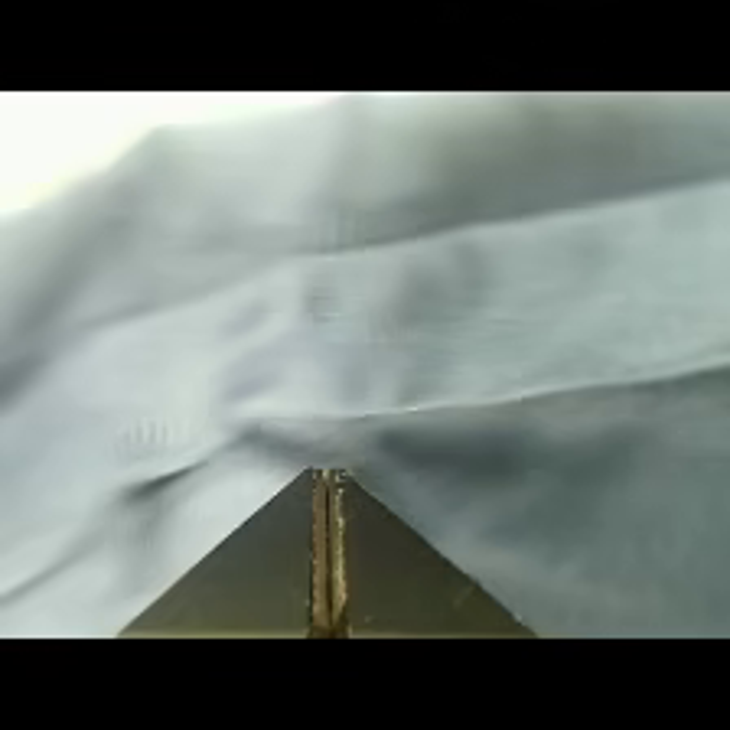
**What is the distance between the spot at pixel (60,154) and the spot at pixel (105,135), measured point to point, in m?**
0.012 m

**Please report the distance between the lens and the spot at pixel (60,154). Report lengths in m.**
0.181 m

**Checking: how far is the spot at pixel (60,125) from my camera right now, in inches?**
7.0 in

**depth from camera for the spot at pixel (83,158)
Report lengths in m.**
0.185 m

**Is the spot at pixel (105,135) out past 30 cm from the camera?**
nope

